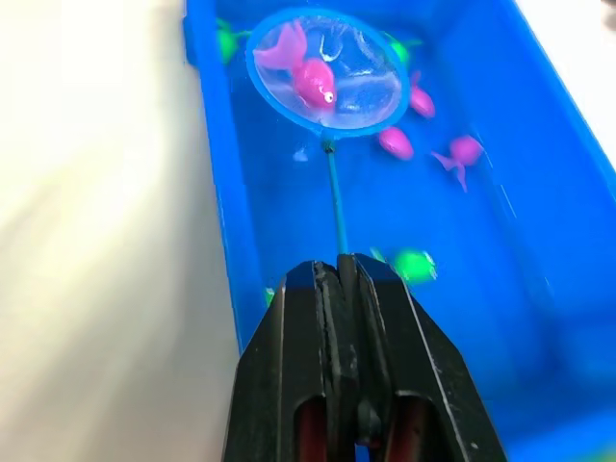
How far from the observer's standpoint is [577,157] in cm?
19.6

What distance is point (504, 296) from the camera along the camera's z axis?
0.690 ft

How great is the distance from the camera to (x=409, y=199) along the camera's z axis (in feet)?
0.72

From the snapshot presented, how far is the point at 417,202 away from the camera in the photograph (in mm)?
222

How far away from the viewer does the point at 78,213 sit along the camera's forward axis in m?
0.18

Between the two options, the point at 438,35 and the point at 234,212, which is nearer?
the point at 234,212

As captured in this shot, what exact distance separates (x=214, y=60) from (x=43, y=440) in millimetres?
171

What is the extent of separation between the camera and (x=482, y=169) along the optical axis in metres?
0.24

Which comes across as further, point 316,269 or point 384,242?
point 384,242

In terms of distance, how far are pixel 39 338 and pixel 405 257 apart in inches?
6.86

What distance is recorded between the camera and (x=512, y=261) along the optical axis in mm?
220

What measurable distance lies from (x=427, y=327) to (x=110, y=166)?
185 millimetres

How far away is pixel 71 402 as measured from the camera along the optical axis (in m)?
0.15

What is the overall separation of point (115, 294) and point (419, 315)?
14.9 cm

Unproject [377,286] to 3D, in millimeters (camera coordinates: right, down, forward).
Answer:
(13, 11, 71)

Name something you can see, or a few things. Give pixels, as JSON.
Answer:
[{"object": "net", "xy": [327, 70]}]

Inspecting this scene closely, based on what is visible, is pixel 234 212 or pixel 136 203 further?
pixel 136 203

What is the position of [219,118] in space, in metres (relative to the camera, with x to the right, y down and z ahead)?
(-0.037, -0.046, 0.158)
